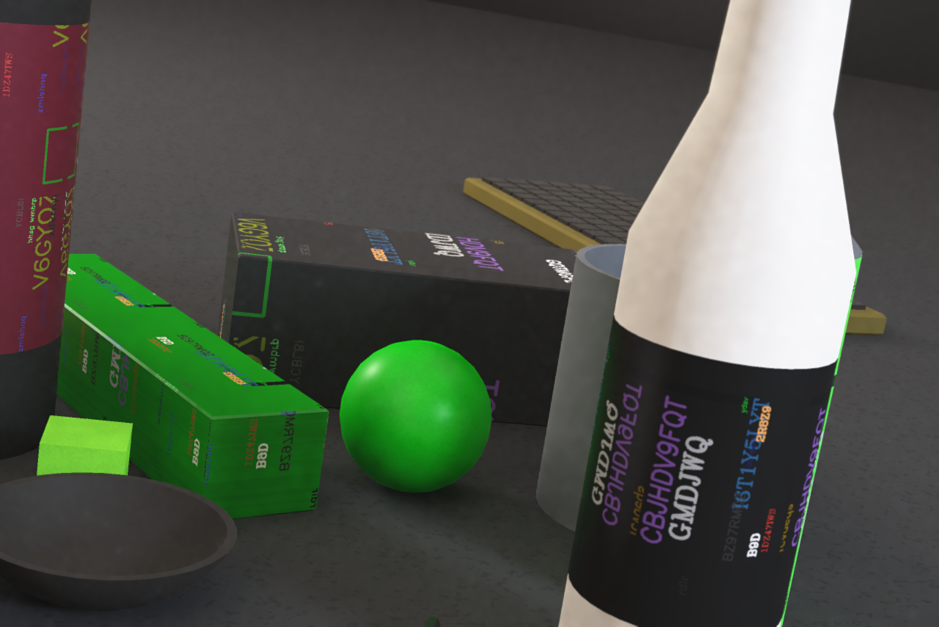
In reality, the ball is 5.6 cm wide.
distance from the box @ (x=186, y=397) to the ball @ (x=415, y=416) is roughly 8.1 cm
